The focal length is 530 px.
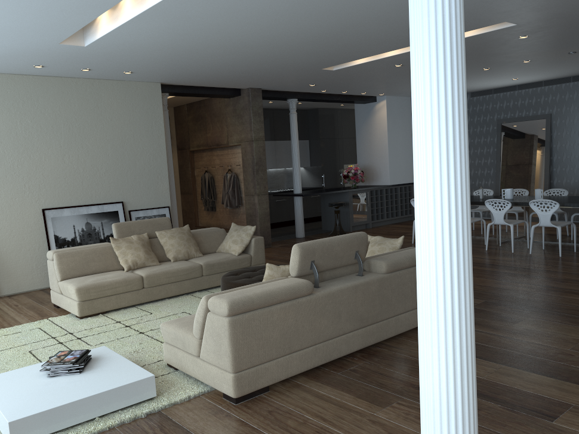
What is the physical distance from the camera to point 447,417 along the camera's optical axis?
1.65 meters

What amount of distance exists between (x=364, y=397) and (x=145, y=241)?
4.11m

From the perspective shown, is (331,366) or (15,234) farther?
(15,234)

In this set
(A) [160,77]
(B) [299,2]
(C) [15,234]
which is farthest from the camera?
(A) [160,77]

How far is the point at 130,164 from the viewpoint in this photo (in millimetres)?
8291

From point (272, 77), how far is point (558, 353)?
628 centimetres

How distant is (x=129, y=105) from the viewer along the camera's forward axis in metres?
8.25

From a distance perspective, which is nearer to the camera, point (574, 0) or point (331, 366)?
point (331, 366)

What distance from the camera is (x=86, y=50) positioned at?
611cm

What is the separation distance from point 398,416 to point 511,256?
5367mm

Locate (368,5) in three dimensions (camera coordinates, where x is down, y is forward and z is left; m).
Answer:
(-2.00, 5.02, -0.75)

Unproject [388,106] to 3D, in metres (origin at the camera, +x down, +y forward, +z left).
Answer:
(-2.56, 12.26, -2.28)

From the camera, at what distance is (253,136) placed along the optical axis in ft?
32.1

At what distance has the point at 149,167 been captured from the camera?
27.9 ft

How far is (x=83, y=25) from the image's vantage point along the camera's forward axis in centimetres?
510

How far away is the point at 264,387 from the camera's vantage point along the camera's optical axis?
359 cm

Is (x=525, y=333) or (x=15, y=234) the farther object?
(x=15, y=234)

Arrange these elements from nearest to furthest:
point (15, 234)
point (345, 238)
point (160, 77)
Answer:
1. point (345, 238)
2. point (15, 234)
3. point (160, 77)

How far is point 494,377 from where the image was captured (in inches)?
143

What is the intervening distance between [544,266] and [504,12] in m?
3.35

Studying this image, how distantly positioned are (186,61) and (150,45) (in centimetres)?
107

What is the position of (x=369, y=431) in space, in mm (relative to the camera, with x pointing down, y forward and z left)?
(1226, 3009, -454)

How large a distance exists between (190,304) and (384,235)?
5.70 m
